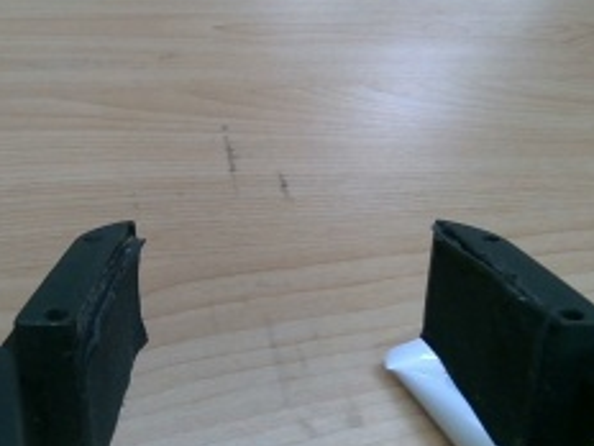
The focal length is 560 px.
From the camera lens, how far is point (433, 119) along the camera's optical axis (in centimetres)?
29.2

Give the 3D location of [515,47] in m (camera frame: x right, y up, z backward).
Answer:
(0.129, 0.105, -0.351)

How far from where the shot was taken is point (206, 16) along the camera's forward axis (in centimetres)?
31.1

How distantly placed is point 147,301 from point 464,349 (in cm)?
12.7

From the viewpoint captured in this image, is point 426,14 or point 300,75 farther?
point 426,14

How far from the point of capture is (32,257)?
0.633ft

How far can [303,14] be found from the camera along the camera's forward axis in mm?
331

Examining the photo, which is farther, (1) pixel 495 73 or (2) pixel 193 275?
(1) pixel 495 73

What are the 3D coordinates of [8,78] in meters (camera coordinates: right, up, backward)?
(-0.136, 0.069, -0.248)

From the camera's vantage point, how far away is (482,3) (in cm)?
37.9

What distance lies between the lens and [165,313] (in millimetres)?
191

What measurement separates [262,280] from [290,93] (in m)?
0.11

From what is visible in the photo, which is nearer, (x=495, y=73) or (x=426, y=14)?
(x=495, y=73)

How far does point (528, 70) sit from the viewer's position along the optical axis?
0.34 metres

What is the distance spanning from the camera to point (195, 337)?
0.19 m

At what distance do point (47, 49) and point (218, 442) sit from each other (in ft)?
0.69

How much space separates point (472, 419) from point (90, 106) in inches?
7.89

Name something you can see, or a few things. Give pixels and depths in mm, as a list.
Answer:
- toothpaste tube [464, 434]: 176 mm
